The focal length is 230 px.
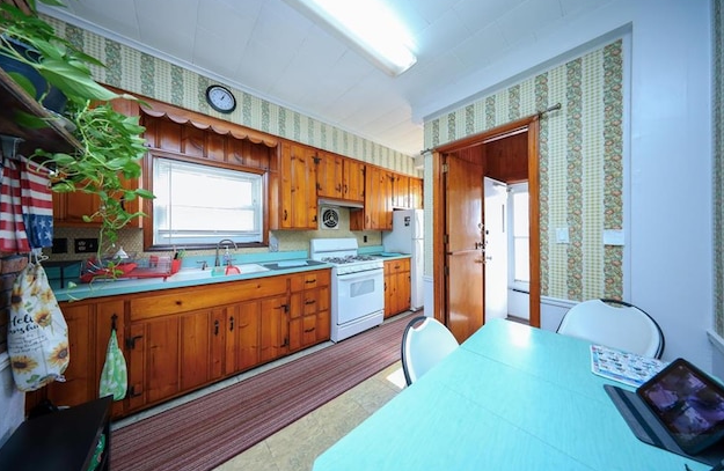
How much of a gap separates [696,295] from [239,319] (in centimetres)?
308

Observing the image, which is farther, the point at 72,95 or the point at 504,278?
the point at 504,278

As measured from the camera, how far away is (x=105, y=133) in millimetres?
1078

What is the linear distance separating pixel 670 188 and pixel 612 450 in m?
1.54

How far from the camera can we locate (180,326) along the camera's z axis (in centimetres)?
181

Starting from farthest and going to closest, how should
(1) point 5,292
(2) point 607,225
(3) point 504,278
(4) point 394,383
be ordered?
(3) point 504,278 → (4) point 394,383 → (2) point 607,225 → (1) point 5,292

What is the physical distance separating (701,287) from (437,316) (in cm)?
172

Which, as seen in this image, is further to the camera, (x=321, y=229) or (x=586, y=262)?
(x=321, y=229)

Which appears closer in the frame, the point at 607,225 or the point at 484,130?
the point at 607,225

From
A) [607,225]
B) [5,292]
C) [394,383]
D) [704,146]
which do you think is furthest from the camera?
[394,383]

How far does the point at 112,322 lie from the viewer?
1561mm

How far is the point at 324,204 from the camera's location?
11.3 feet

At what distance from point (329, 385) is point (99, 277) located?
6.35 feet

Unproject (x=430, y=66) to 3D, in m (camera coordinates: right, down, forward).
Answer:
(0.62, -1.54, 2.08)

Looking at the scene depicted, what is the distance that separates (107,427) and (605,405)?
2082 millimetres

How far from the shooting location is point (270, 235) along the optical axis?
288 centimetres

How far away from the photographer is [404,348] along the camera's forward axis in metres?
1.05

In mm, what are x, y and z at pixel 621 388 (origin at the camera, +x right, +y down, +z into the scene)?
(972, 571, 862)

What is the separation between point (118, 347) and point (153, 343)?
186 millimetres

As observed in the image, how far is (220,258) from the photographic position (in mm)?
2472

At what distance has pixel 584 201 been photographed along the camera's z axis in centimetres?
162

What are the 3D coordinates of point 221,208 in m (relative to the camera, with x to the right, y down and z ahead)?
(-1.58, -0.30, 2.62)

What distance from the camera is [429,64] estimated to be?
2052 millimetres
